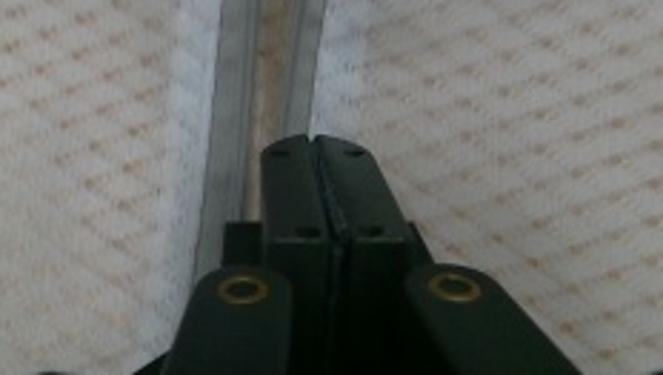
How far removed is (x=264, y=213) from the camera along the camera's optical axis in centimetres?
8.2

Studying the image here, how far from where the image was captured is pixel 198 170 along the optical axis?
3.86 inches

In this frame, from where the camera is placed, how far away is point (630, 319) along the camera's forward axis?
0.407 ft

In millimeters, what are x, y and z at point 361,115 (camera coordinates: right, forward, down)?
(5, 120, -14)

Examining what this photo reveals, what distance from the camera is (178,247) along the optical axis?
3.70 inches

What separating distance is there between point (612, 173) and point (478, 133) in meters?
0.027

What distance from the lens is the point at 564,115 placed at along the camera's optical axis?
12.8 cm

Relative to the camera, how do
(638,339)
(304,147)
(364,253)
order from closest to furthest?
(364,253) → (304,147) → (638,339)

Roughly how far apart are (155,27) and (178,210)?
0.106 ft

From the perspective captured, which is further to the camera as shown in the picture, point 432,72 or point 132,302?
point 432,72

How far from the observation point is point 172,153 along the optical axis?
97 millimetres

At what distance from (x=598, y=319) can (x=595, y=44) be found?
0.054 meters

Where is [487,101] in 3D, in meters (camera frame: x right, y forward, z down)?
(0.030, 0.127, -0.017)

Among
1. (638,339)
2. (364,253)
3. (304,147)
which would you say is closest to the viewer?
(364,253)

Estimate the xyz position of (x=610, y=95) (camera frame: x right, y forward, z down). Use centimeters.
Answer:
(5.5, 12.9, -1.8)

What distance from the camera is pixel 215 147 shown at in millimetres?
100

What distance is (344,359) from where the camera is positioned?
0.080 m

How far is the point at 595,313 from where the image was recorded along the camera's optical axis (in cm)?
12.6

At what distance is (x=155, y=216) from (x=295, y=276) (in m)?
0.029

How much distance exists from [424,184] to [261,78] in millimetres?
40

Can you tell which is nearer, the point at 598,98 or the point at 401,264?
the point at 401,264

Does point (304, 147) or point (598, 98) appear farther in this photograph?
point (598, 98)
